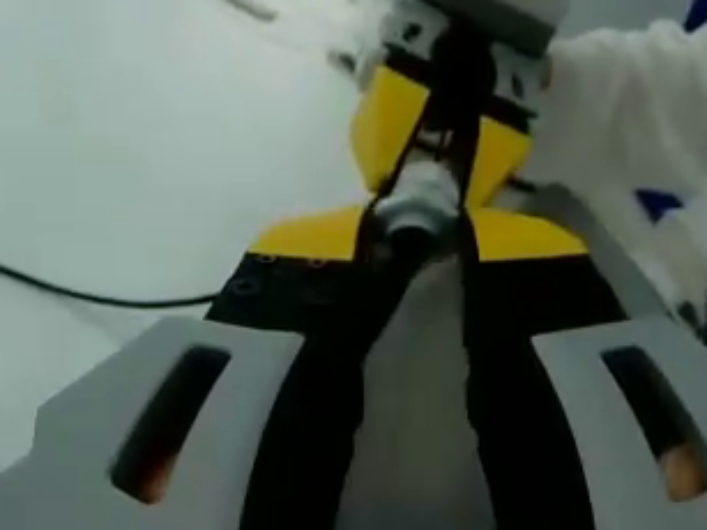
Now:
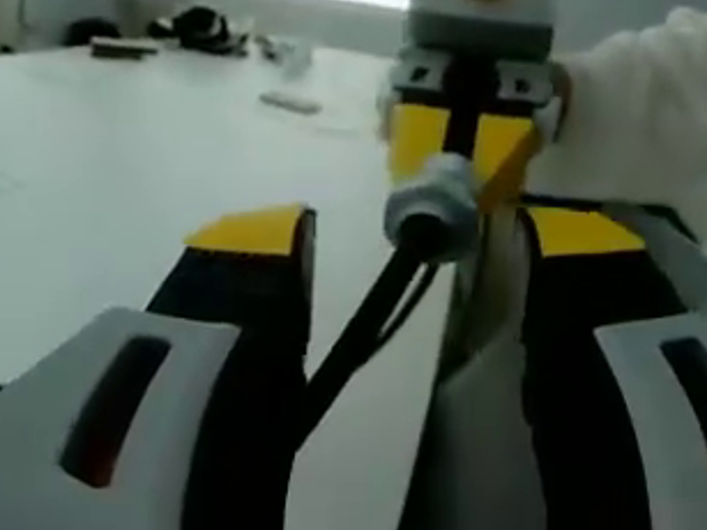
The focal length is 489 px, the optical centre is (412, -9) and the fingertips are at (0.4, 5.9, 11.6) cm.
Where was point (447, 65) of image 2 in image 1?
[442, 32]
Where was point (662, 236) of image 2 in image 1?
[600, 240]
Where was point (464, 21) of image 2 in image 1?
out of view
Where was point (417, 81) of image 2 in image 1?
[408, 42]
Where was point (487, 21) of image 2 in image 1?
[499, 1]
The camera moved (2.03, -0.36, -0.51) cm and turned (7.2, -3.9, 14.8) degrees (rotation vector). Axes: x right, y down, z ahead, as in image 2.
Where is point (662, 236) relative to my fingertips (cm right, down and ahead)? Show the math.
In image 1: (600, 240)
Lens distortion: too large to triangulate
Estimated depth ≈ 23.5 cm
Right of the camera ≈ 14.7 cm
Down from the camera ≈ 14.4 cm
From the fingertips = (right, down, depth) - fingertips = (14.7, 14.4, 23.5) - (0.4, 5.9, 11.6) = (14.3, 8.5, 11.9) cm
Would closing now pinch that exact spot? no
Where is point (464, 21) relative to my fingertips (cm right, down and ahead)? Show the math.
In image 1: out of view, so can't triangulate
Estimated depth ≈ 24.8 cm
Right of the camera = (x - centre x) × depth / focal length = (464 - 412) × 24.8 / 489 = 2.6 cm
Down from the camera = (y - centre y) × depth / focal length = (21 - (-9)) × 24.8 / 489 = 1.5 cm
From the fingertips = (right, down, depth) - fingertips = (2.6, 1.5, 24.8) - (0.4, 5.9, 11.6) = (2.2, -4.4, 13.2) cm
Would closing now pinch that exact spot? no
